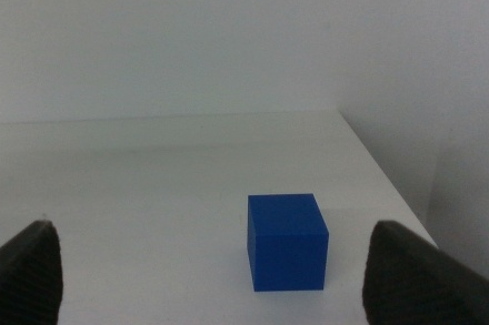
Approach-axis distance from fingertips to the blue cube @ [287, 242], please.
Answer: 19.3 cm
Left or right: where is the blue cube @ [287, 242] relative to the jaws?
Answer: Right
